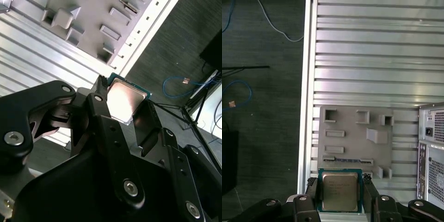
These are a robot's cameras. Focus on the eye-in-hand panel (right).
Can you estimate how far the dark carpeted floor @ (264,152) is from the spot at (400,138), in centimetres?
It's about 113.4 centimetres.
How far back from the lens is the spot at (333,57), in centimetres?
I'd estimate 56.4 centimetres.
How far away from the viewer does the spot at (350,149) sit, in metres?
It's about 0.543 metres away.
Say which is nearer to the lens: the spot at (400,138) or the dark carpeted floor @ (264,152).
The spot at (400,138) is nearer.
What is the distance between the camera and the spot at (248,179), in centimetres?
Maybe 137.9 centimetres.
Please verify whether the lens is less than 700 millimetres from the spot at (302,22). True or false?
False
